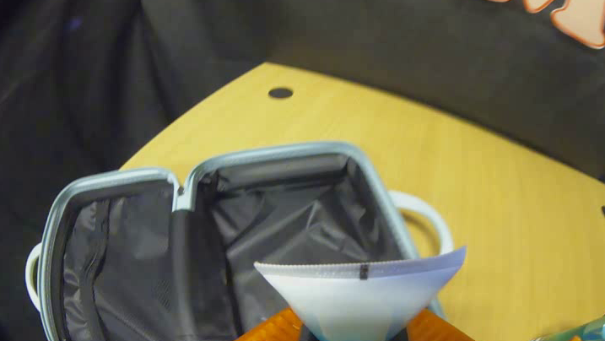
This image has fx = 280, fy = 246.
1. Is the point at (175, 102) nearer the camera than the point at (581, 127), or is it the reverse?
That's the point at (581, 127).
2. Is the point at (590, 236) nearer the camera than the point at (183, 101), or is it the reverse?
That's the point at (590, 236).
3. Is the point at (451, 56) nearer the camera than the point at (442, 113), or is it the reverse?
That's the point at (451, 56).
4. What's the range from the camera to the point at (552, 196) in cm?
Depth: 37.2 centimetres.
